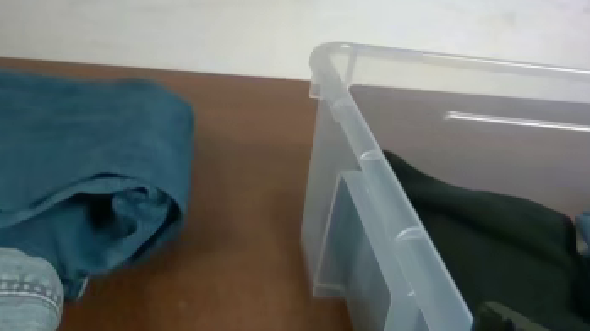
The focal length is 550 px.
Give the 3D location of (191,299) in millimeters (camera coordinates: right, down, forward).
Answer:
(-63, 81, 327)

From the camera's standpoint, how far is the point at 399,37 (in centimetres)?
65.7

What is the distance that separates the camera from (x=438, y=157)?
403 mm

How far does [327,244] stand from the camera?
336mm

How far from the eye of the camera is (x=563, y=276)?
1.179ft

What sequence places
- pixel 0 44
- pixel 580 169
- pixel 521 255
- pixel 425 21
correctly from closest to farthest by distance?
pixel 521 255 → pixel 580 169 → pixel 0 44 → pixel 425 21

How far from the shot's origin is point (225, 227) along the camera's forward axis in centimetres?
39.3

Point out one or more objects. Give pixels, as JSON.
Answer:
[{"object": "container wall", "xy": [374, 233]}]

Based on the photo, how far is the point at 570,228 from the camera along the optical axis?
39.5 cm

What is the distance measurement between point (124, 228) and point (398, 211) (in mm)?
147

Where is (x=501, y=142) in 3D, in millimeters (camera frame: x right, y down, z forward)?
(139, -16, 404)

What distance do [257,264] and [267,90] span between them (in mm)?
288

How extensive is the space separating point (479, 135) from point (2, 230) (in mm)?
310

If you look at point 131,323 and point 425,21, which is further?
point 425,21

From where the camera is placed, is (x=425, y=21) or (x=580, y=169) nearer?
(x=580, y=169)

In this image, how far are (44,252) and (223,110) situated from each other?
29.8 centimetres

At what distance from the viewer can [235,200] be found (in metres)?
0.424

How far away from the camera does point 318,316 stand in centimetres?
33.7
